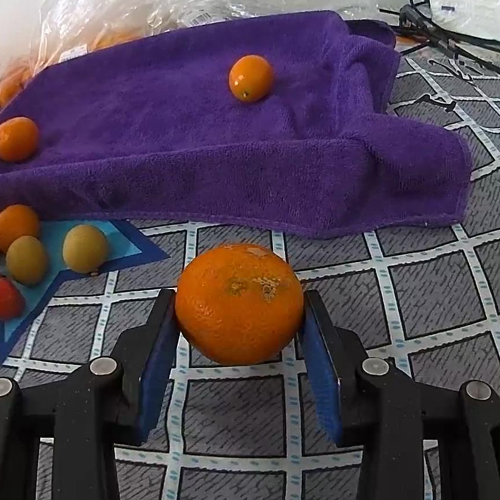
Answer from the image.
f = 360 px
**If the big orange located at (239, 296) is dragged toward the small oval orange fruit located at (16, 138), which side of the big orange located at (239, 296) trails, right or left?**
Right.

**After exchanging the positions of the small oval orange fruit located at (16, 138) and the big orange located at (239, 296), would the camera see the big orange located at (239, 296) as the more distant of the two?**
Yes.

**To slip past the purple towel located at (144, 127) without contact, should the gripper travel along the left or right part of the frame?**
Right.

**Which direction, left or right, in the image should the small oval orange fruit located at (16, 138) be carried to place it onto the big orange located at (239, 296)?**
Right.

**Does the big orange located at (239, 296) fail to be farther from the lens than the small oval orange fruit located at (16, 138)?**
Yes.

